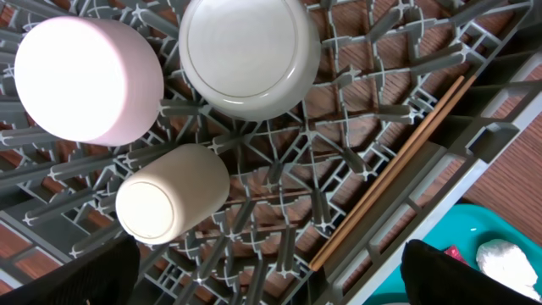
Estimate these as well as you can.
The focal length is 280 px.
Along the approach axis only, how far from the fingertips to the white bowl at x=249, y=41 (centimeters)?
Something like 14.3 centimeters.

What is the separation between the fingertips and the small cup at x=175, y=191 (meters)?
The gap is 0.128 meters.

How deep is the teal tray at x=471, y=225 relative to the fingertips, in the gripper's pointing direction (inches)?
That'd be 6.2 inches.

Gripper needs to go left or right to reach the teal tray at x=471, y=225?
Right.

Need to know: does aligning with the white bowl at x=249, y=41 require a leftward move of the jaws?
Yes

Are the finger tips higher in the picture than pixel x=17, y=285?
Yes.

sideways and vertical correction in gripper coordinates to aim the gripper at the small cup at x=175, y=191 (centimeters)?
To center the small cup at x=175, y=191 on the tool axis, the gripper moves 7.0 centimeters to the left and 4.2 centimeters down.

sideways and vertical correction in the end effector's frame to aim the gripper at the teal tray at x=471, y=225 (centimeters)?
The alignment correction needed for the teal tray at x=471, y=225 in gripper coordinates is 21.5 centimeters to the right and 12.6 centimeters down.

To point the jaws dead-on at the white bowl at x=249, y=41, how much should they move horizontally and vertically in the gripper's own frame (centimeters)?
The gripper should go 1.6 centimeters to the left and 5.8 centimeters up.

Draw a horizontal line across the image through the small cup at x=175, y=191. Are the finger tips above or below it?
The finger tips appear below the small cup at x=175, y=191 in the image.

